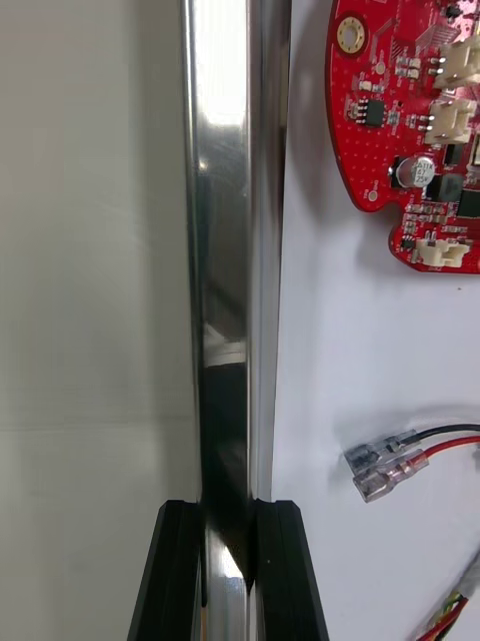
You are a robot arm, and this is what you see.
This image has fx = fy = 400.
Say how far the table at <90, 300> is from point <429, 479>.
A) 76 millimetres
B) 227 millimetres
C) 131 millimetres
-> C
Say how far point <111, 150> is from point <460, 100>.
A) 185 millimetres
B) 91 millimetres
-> B
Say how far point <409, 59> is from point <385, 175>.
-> 27 millimetres.
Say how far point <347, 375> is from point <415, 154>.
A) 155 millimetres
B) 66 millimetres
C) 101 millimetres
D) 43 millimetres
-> B
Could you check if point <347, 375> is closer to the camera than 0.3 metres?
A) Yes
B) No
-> A
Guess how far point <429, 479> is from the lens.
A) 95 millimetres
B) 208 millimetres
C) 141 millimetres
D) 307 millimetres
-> C
